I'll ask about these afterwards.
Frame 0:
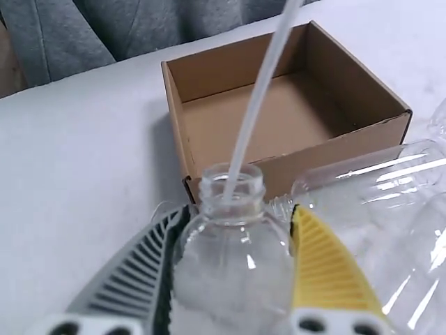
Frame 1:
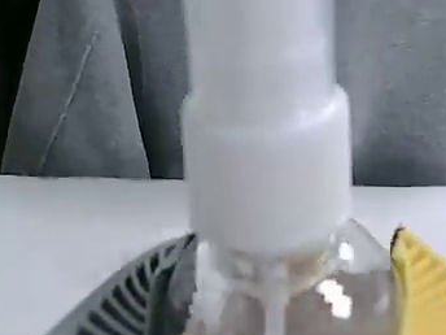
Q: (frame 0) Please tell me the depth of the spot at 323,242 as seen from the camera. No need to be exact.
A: 4 inches.
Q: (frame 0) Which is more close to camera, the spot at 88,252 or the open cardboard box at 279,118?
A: The spot at 88,252.
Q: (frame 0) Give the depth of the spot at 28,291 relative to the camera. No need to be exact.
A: 9 inches.
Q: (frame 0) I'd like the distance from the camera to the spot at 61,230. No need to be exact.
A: 10 inches.
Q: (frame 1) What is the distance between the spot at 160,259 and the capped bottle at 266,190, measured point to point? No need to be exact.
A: 2 inches.
